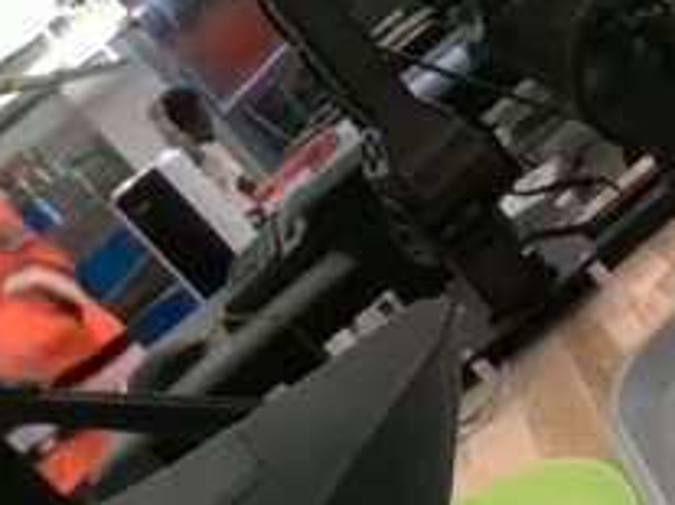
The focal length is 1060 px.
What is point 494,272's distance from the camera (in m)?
0.80

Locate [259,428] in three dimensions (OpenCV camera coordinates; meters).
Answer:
(-0.005, 0.013, 0.081)

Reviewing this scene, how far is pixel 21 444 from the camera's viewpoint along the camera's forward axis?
93.5 centimetres

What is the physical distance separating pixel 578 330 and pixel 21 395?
40.8 centimetres

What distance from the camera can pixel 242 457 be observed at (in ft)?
0.25

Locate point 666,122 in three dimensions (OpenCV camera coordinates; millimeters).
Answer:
(151, -59, 465)

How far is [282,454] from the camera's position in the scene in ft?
0.25

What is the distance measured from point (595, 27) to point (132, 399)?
1.720 feet

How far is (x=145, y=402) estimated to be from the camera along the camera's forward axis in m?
0.86

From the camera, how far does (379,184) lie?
76.4 cm

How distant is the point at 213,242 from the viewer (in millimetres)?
2194

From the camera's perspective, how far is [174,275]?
2258mm

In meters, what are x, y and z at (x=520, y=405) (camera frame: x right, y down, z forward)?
(0.122, 0.101, 0.696)

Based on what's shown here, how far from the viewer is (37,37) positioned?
5014mm

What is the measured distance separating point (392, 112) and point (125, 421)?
0.32m
